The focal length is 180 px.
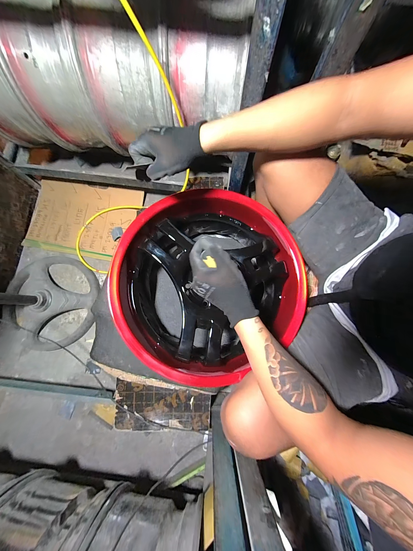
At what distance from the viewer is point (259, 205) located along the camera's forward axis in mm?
466

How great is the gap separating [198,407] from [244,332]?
46.7 cm

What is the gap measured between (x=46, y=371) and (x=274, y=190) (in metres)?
1.110

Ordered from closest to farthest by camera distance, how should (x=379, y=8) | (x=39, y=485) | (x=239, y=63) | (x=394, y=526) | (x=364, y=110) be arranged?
(x=394, y=526) → (x=364, y=110) → (x=379, y=8) → (x=239, y=63) → (x=39, y=485)

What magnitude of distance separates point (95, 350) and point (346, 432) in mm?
692

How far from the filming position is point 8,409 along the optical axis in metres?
0.764

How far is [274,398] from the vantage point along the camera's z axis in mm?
282

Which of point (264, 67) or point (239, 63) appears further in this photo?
point (239, 63)

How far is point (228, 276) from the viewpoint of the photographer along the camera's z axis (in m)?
0.288

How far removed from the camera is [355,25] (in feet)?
1.032

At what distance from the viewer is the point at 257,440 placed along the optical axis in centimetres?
30.0

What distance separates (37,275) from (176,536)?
0.990m

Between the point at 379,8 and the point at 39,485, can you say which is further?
the point at 39,485

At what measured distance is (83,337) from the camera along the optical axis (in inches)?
32.25

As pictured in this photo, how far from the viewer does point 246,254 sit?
1.493ft

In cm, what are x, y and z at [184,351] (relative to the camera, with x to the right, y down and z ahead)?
(-4.8, 16.8, 40.8)

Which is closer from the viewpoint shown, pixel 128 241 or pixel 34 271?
pixel 128 241

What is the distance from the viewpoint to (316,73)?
400 mm

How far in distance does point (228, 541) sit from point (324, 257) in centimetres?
53.7

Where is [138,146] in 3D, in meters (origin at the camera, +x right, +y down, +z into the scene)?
(-0.117, -0.221, 0.315)

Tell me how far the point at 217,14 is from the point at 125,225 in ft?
2.410

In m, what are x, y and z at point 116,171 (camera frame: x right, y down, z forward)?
(-0.485, -0.563, 0.992)

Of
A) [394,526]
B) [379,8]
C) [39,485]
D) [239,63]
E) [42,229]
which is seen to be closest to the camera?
[394,526]
